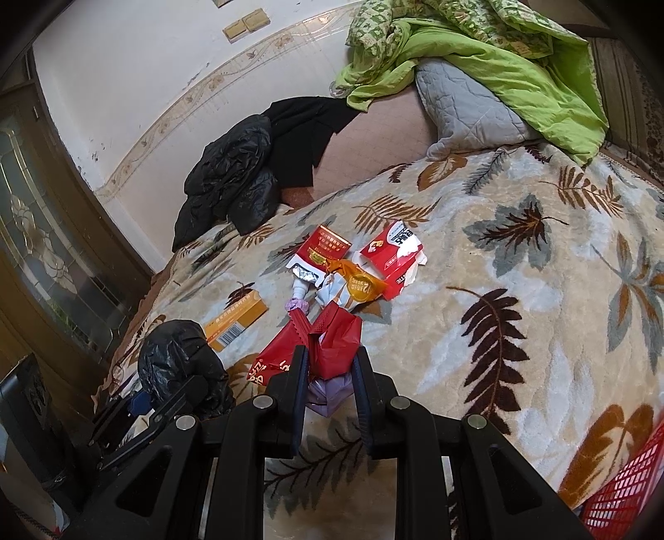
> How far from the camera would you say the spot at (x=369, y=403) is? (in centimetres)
8 centimetres.
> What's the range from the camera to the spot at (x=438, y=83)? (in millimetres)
424 millimetres.
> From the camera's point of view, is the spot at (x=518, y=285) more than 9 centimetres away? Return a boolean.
True
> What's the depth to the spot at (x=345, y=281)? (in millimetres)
263 millimetres.
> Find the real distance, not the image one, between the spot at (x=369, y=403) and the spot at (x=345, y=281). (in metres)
0.19 metres.
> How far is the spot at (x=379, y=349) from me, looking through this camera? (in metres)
0.23 metres.
